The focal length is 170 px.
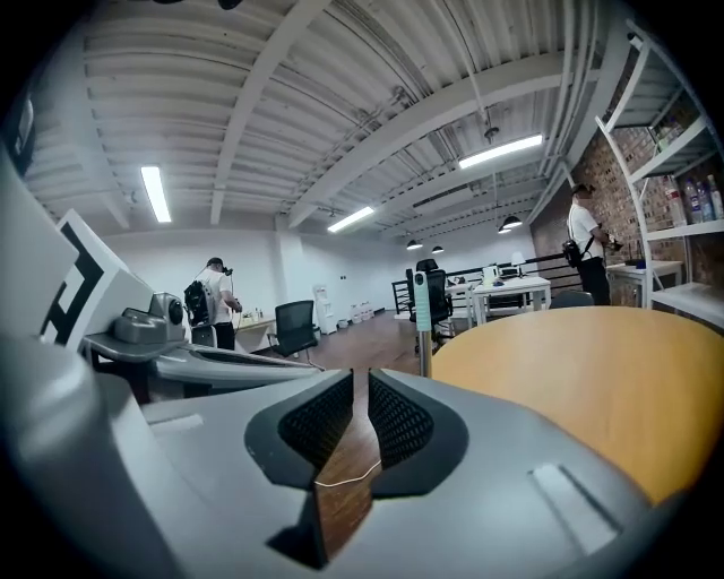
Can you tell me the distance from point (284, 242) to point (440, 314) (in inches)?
129.48

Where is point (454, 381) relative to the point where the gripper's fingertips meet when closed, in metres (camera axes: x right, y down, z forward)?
(0.240, 0.184, 0.261)

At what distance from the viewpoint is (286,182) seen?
8.057ft

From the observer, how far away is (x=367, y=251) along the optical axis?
554.7 centimetres

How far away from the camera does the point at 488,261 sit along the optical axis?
4.426 m

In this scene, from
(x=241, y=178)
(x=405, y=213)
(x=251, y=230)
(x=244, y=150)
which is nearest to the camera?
(x=244, y=150)

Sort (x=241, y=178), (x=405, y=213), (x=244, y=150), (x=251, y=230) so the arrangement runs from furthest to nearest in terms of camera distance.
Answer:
(x=405, y=213), (x=251, y=230), (x=241, y=178), (x=244, y=150)

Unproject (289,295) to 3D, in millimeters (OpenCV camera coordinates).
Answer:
(-1536, 169, 3419)

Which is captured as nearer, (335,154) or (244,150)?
(244,150)

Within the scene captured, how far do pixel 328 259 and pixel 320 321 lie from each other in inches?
64.28

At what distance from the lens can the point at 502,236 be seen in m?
4.058

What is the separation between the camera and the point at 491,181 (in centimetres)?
291.2

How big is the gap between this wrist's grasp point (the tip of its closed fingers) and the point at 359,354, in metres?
2.526

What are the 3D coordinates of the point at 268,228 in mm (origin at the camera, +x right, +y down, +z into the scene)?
(-2024, -1276, 3319)

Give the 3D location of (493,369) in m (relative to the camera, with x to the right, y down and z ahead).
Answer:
(0.352, 0.218, 0.362)

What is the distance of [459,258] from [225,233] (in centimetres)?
611.4

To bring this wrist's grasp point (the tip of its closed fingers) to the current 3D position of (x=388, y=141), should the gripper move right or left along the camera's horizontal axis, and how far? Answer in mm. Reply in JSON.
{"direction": "right", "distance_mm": 317}

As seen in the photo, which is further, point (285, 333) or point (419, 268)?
point (419, 268)

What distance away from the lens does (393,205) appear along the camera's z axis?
145.18 inches

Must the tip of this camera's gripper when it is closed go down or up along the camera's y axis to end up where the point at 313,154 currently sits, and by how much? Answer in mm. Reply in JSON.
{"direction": "up", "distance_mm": 1926}

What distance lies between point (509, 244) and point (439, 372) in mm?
5631

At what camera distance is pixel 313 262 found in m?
4.091

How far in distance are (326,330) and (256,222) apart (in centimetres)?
288.8

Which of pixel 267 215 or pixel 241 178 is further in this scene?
pixel 267 215

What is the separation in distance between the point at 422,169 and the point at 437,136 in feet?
2.733

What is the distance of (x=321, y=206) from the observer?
290.4 cm

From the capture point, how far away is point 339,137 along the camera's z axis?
5.777ft
